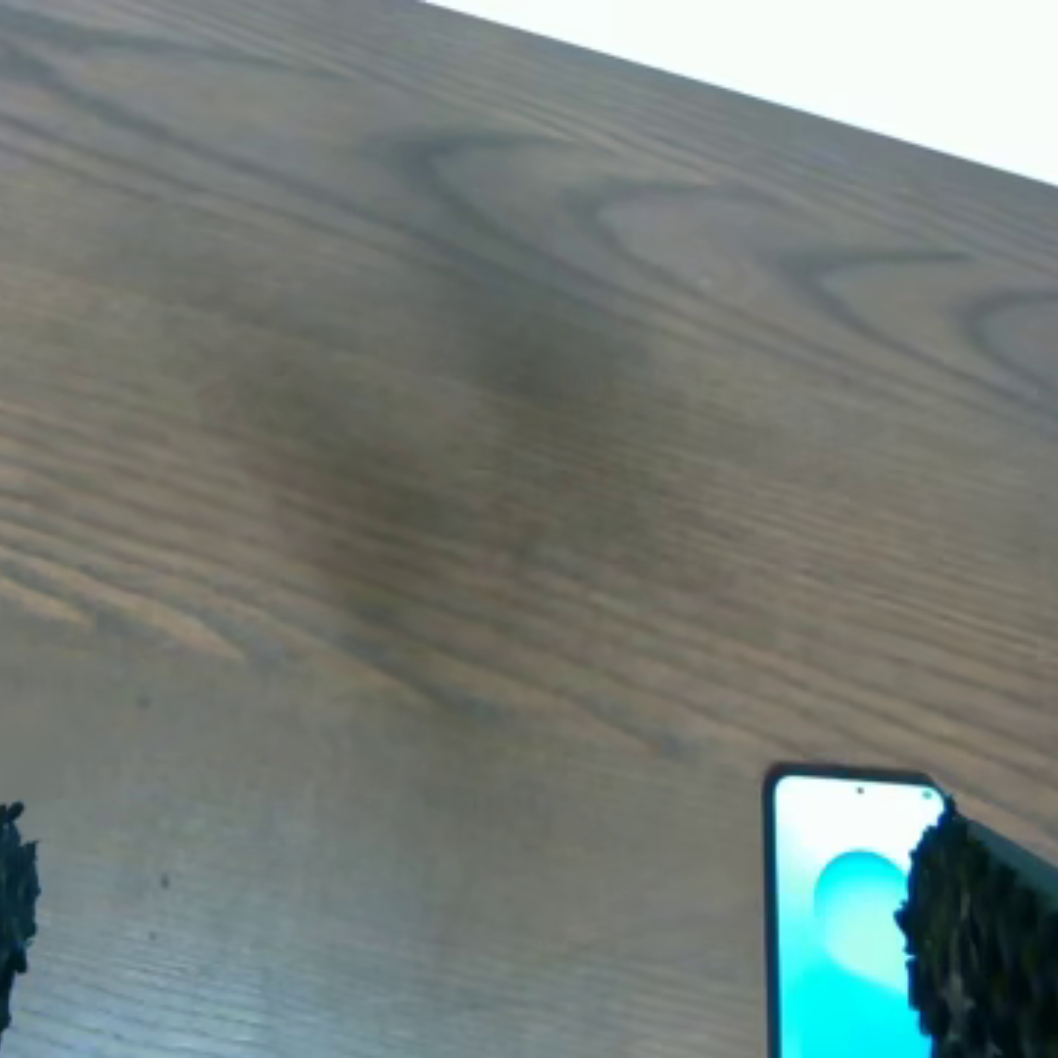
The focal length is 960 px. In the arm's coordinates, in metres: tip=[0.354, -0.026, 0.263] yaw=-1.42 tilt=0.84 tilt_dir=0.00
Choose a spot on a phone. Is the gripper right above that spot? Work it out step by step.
Phone: pixel (847, 812)
Going straight down, the gripper lands at: (344, 887)
Offset right in the image ~ 0.195 m
Offset up in the image ~ 0.030 m
Image right, in the arm's axes = (cos(yaw), sin(yaw)) = (cos(-1.42), sin(-1.42)) = (0.150, -0.989)
Image up, in the arm's axes = (-sin(yaw), cos(yaw)) = (0.989, 0.150)
Move = offset right * image right + offset up * image up = 0.195 * (0.150, -0.989) + 0.030 * (0.989, 0.150) = (0.059, -0.188) m
New position = tip + move = (0.354, -0.026) + (0.059, -0.188) = (0.413, -0.214) m
Length of the move = sqrt(0.059**2 + (-0.188)**2) = 0.197 m
Lined up (within 0.02 m)? 0.197 >= 0.02, so no
